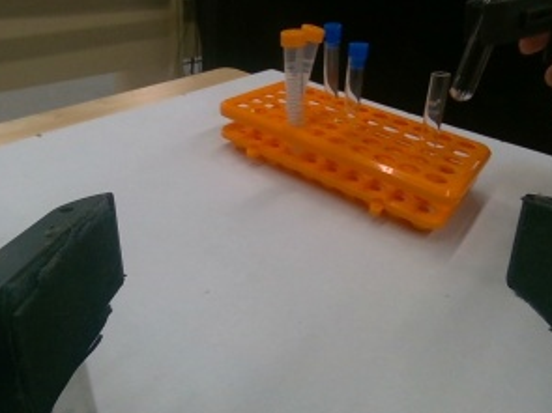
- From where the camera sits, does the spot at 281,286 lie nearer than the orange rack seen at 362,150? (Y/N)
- Y
